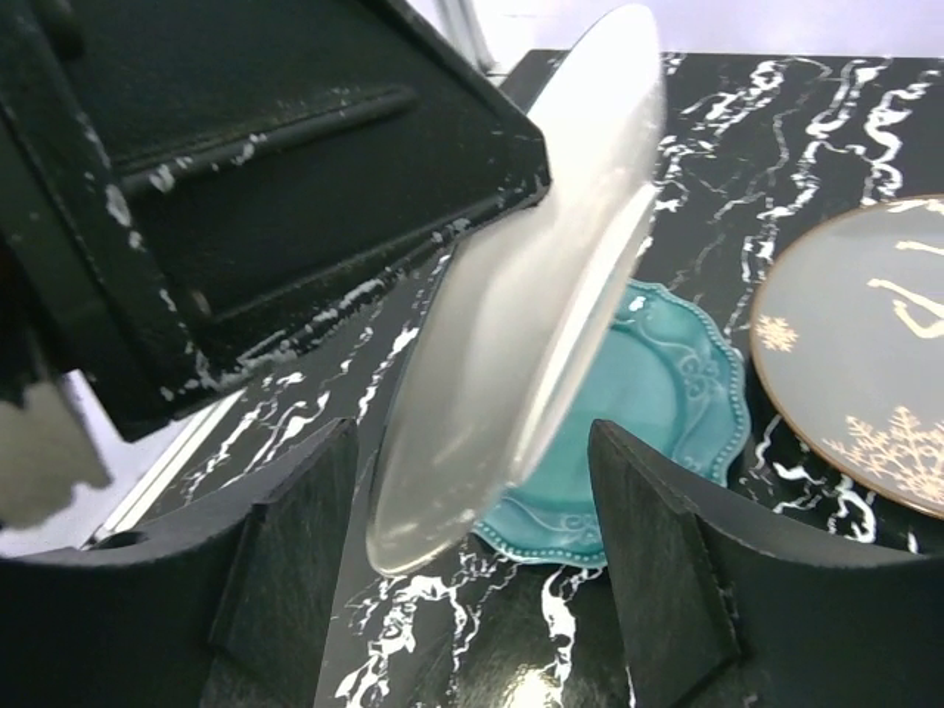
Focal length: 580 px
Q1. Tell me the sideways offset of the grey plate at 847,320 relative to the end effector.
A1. right 8.7 inches

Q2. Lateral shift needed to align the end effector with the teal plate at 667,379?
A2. right 4.8 inches

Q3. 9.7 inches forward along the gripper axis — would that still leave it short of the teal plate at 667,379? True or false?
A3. false

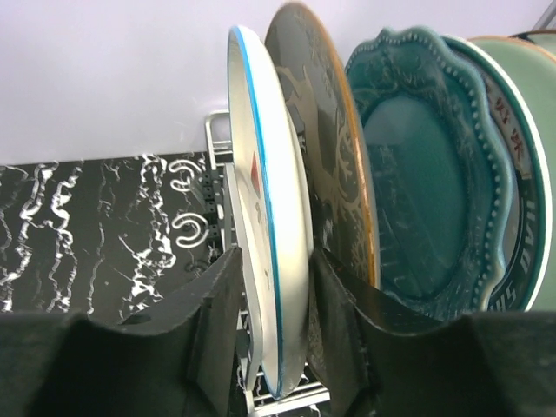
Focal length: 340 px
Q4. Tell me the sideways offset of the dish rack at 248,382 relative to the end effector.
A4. left 1.0 inches

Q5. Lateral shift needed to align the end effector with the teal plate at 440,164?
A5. right 3.3 inches

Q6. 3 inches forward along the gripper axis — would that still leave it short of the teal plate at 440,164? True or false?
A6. false

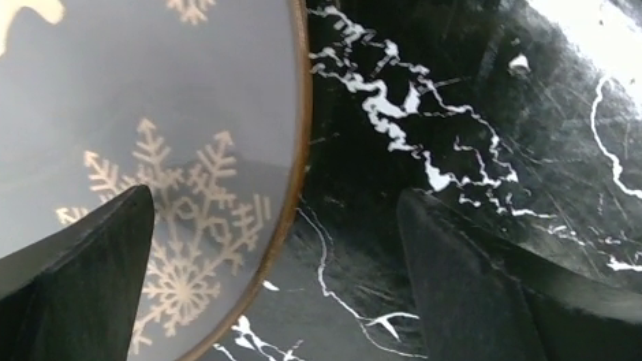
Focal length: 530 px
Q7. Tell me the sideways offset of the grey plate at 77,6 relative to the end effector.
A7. left 2.2 inches

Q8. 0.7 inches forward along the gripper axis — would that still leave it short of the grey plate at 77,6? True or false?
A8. true

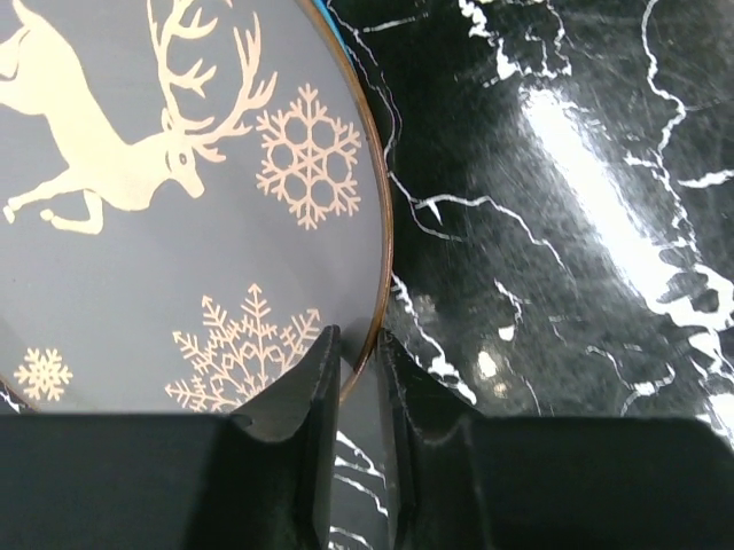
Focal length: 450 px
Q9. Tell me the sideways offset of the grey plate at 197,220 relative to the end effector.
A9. left 2.4 inches

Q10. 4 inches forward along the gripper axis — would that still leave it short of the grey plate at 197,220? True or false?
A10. false

